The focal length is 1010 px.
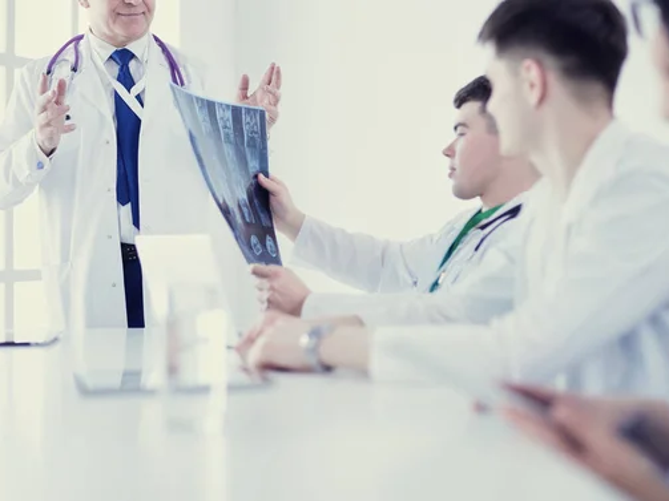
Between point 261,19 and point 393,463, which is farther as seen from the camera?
point 261,19

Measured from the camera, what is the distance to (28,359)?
61.4 inches

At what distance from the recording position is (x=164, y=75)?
269 cm

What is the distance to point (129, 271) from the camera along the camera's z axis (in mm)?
2634

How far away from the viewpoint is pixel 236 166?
73.2 inches

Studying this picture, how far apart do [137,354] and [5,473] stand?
716mm

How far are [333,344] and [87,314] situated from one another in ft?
4.53

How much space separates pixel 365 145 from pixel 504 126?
11.7 ft

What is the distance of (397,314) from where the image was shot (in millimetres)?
1555

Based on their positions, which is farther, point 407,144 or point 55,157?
point 407,144

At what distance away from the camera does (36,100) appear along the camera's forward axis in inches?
98.0

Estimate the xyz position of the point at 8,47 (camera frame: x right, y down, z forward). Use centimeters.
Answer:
(-120, -75, 373)

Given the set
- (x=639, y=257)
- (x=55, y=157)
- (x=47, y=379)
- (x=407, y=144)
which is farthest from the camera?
(x=407, y=144)

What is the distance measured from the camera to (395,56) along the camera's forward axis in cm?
474

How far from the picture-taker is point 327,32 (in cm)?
488

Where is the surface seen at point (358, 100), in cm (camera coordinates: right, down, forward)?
(11, -72, 483)

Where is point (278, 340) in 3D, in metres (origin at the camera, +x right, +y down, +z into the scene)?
(-0.07, 0.12, 1.34)

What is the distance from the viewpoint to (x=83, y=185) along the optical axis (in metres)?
2.61

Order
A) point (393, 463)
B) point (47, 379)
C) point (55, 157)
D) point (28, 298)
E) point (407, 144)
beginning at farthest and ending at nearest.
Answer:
1. point (407, 144)
2. point (28, 298)
3. point (55, 157)
4. point (47, 379)
5. point (393, 463)

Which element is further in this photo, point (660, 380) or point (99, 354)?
point (99, 354)

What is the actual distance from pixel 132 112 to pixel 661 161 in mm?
1863

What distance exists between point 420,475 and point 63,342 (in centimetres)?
110

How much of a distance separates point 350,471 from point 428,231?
12.6 ft
